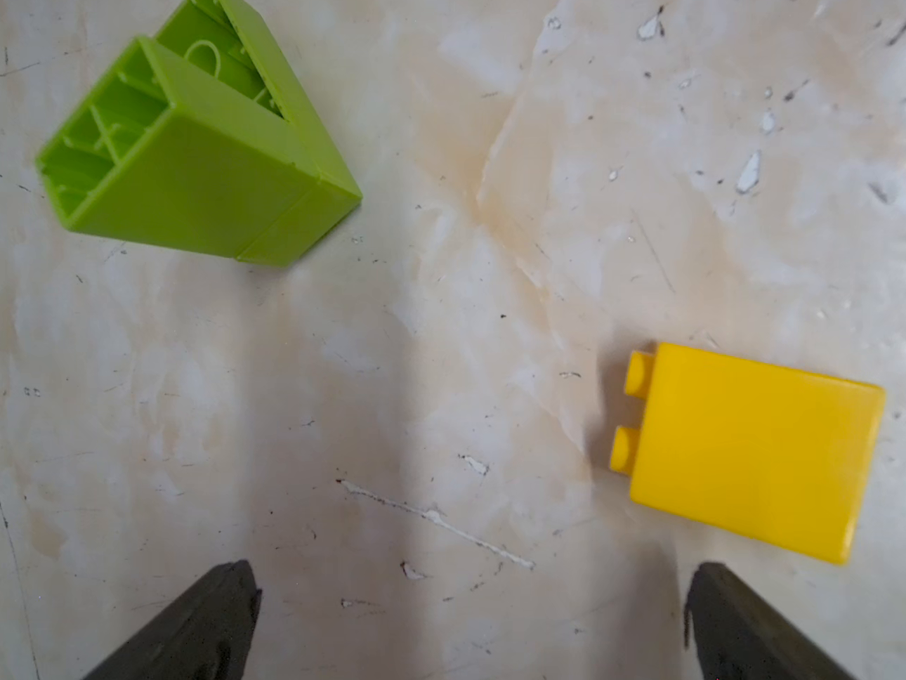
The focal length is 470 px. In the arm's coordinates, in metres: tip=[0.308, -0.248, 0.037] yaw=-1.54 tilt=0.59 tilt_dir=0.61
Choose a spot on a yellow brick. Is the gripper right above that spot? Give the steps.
Yellow brick: at (746, 447)
Where the gripper would land: (498, 537)
Gap right in the image ≈ 0.054 m
Gap up in the image ≈ 0.028 m
Image right, in the arm's axes = (cos(yaw), sin(yaw)) = (cos(-1.54), sin(-1.54)) = (0.031, -1.000)
Image up, in the arm's axes = (-sin(yaw), cos(yaw)) = (1.000, 0.031)
Move = gap right × image right + gap up × image up = 0.054 × (0.031, -1.000) + 0.028 × (1.000, 0.031) = (0.030, -0.053) m
New position = tip + move = (0.308, -0.248) + (0.030, -0.053) = (0.338, -0.301) m
Distance to move = √(0.030² + (-0.053)²) = 0.061 m
Lined up (within 0.02 m)? 0.061 ≥ 0.02, so no
